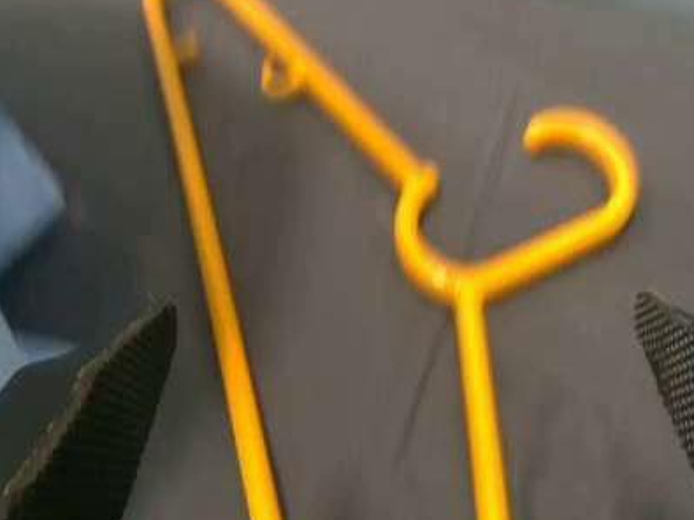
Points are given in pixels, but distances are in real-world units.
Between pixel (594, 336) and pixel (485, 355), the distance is 5.4 cm.
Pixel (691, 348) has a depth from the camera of 10.1 cm.
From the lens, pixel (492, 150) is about 30.2 cm away.
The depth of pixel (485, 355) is 22.8 cm.
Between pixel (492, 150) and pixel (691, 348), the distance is 20.9 cm.
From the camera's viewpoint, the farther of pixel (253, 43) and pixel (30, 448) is pixel (253, 43).
